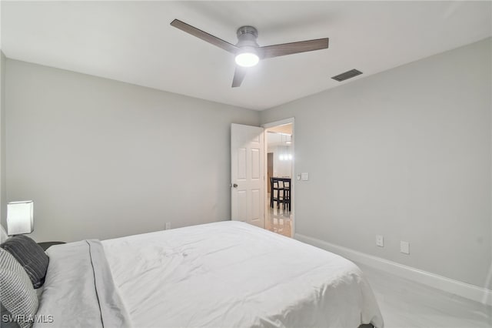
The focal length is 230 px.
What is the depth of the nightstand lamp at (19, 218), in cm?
213.1
